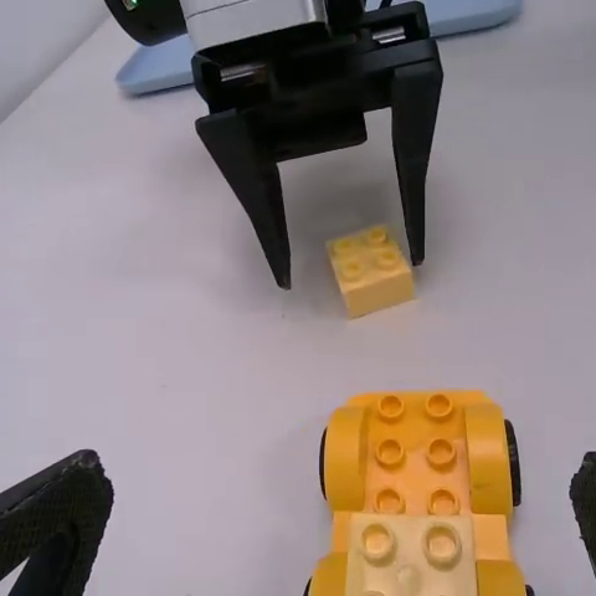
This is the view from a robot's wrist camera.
Prompt: Tell me how much farther the gripper must advance to line up with the yellow car near (420, 474). Use a full sentence.
Response: The approach depth from the fingertips to the yellow car near (420, 474) is about 4.2 centimetres.

Prompt: How far would my fingertips travel in a straight line to get to the pale yellow block near (370, 266)? Use a full sentence.
Response: The pale yellow block near (370, 266) sits 13.5 centimetres from the gripper's fingertips.

Prompt: Measure the sideways offset of the yellow car near (420, 474) from the jaws. Use a full sentence.
Response: The TCP must translate sideways to align with the yellow car near (420, 474), by 2.6 centimetres to the right.

